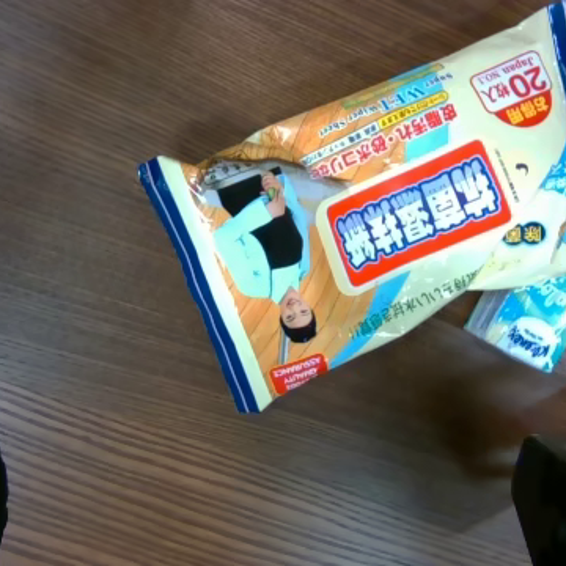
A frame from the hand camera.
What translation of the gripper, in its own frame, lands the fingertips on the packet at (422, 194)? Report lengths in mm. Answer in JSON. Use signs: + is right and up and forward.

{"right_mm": 78, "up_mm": 4, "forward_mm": 167}

